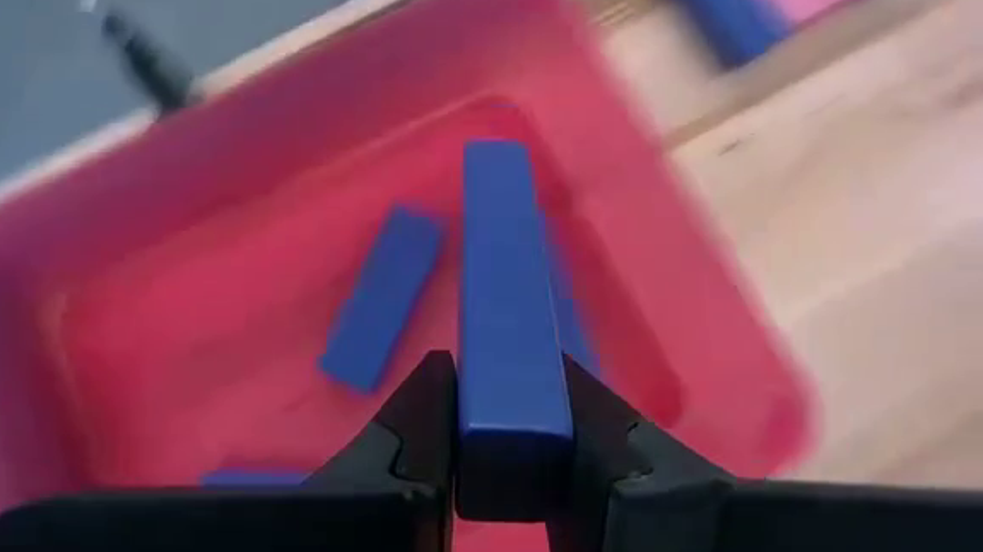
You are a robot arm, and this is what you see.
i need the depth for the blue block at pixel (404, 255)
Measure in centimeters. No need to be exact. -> 23 cm
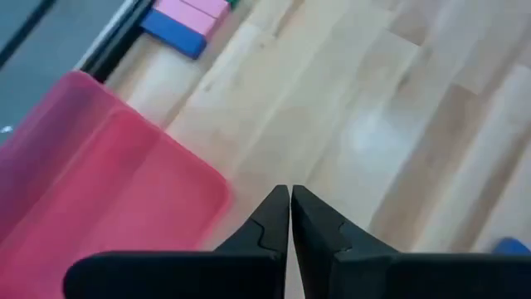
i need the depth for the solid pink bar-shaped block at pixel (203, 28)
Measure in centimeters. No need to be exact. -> 29 cm
